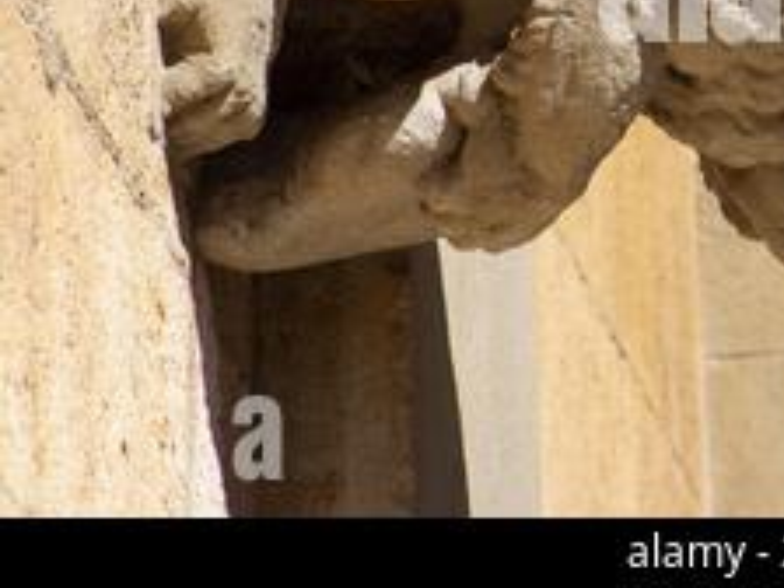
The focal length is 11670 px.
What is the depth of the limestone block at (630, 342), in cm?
980.8
